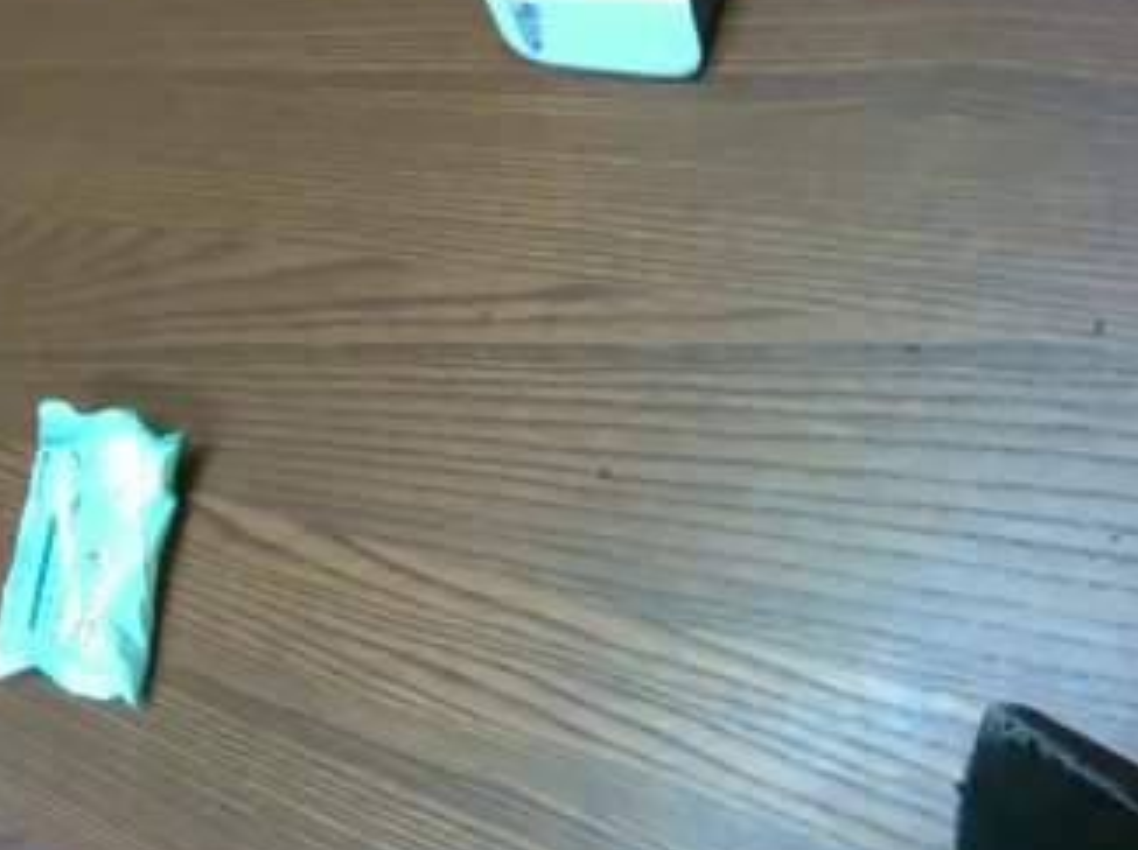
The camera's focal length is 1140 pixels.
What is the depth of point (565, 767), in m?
0.398
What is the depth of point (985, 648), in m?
0.352
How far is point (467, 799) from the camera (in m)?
0.410
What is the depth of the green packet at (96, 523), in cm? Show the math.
Actual size: about 12.4 cm
Endpoints: (62, 688), (120, 411)
Size in pixels = sqrt((120 - 62)^2 + (688 - 411)^2) = 283 px
Distance from the camera = focal length * actual size / size in pixels = 1140 * 12.4 / 283 = 50.0 cm
